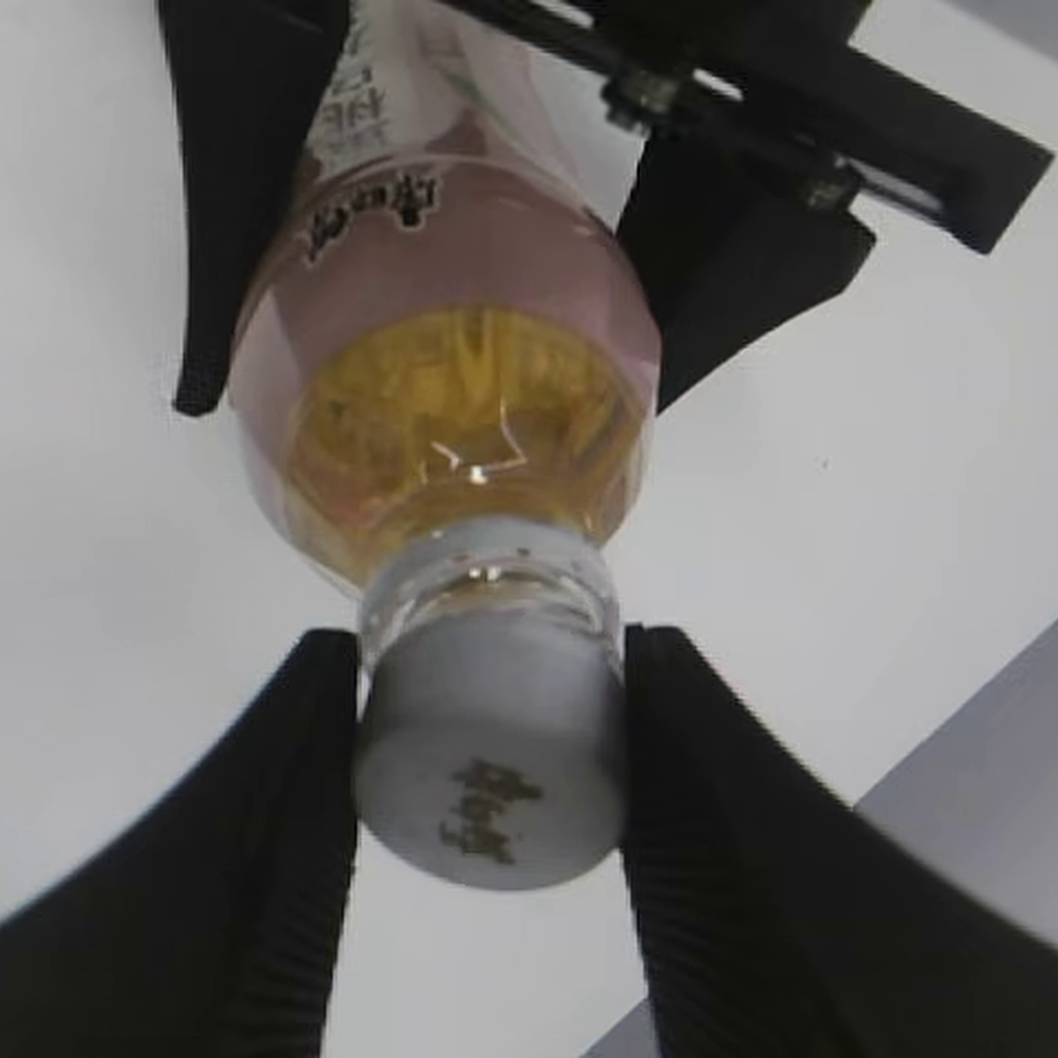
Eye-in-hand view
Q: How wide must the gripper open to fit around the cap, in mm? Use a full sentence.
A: The width of the cap is 26 millimetres.
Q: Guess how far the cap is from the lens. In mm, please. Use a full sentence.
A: The camera sees the cap at a depth of 106 millimetres.
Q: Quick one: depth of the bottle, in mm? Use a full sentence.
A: The range from the camera to the bottle is 131 millimetres.
